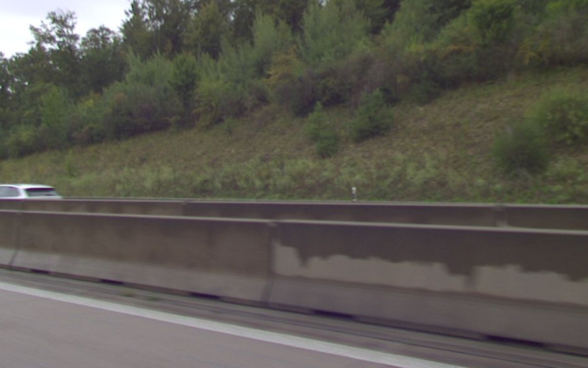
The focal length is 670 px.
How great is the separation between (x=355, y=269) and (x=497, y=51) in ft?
110

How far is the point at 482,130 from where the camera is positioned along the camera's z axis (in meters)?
34.6

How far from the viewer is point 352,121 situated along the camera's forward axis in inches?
1643

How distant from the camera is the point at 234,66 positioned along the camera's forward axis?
70.8 m

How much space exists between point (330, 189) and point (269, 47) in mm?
33924

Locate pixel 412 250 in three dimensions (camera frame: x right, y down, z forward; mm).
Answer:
(1207, 661, 7011)

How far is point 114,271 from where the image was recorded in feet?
32.5

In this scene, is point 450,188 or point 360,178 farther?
point 360,178

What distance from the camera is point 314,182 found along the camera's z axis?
37137 millimetres

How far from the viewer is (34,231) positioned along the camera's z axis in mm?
11446

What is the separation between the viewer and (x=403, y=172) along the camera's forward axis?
3431cm

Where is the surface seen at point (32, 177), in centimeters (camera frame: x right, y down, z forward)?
(-2345, -56, 5894)

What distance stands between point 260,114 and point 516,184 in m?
22.6

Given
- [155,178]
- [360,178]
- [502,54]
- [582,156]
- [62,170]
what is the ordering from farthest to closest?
1. [62,170]
2. [155,178]
3. [502,54]
4. [360,178]
5. [582,156]

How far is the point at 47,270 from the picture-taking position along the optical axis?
10947 millimetres

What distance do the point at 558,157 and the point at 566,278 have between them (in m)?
25.8

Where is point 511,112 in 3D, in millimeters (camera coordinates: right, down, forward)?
(11012, -3563, 34879)

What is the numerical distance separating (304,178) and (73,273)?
27890mm

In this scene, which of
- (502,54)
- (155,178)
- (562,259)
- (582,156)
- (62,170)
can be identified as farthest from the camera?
(62,170)

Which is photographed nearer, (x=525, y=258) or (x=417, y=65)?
(x=525, y=258)

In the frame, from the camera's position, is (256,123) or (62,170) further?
(62,170)

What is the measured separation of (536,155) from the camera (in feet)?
97.3

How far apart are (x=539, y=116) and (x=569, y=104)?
55.1 inches
